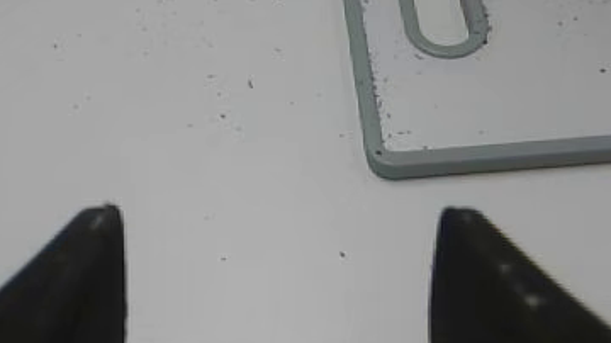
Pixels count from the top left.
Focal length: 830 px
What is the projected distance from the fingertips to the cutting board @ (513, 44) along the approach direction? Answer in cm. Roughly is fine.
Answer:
28 cm
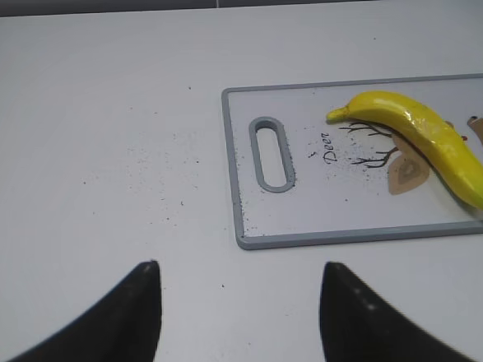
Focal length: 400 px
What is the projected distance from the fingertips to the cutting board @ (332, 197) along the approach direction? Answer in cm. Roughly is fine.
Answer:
27 cm
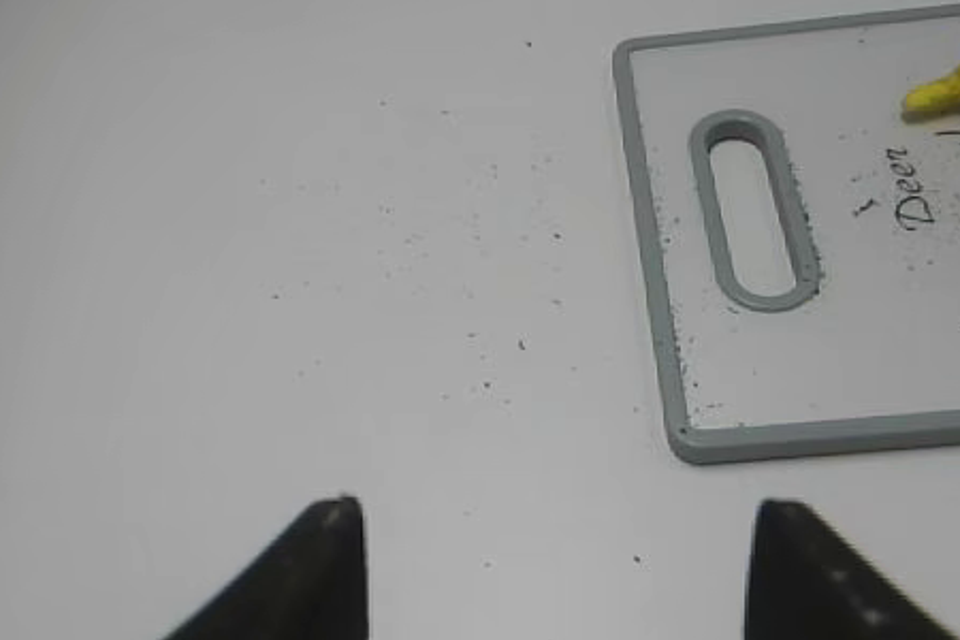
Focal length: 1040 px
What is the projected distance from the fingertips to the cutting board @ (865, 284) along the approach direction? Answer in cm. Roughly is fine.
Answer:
28 cm
